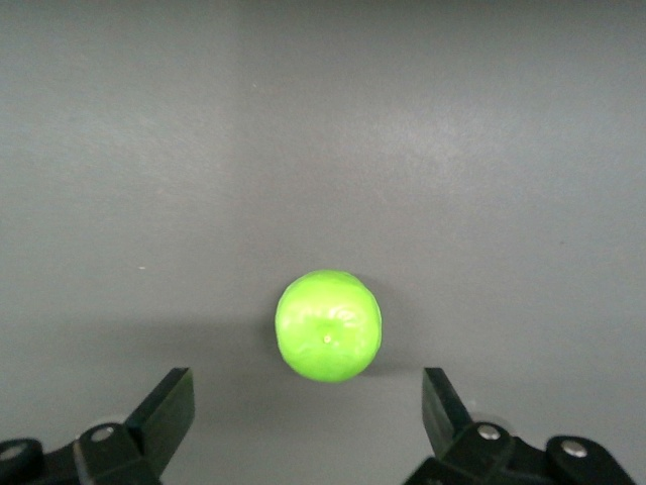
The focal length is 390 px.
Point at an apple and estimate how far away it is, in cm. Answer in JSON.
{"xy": [329, 325], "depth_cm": 24.8}
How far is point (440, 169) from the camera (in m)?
0.307
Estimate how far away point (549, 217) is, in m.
0.306
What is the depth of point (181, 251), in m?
0.316
